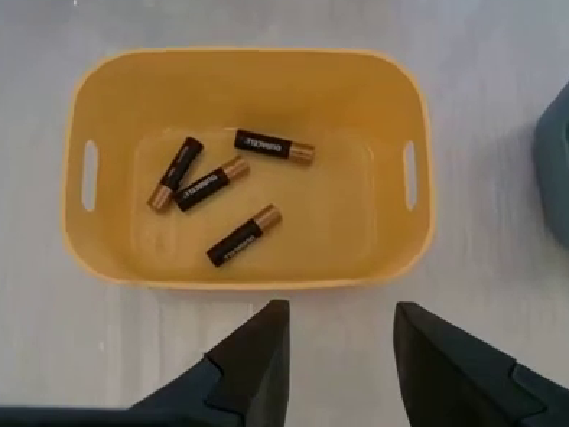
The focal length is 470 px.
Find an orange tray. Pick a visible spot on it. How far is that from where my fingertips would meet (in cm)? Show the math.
Where the fingertips would meet: pixel (328, 324), depth: about 11.0 cm
Orange tray: pixel (247, 65), depth: about 21.5 cm
Forward = object depth - fingertip depth = 21.5 - 11.0 = 10.5 cm
Right of the fingertips: about -2.8 cm
Down from the fingertips: about -10.1 cm
Straight-line distance = sqrt(forward^2 + right^2 + down^2) = sqrt(10.5^2 + (-2.8)^2 + (-10.1)^2) = 14.8 cm
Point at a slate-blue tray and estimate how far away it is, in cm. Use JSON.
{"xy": [556, 160], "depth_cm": 23.8}
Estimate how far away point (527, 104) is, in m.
0.273
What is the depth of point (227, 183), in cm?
24.7
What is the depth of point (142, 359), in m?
0.236
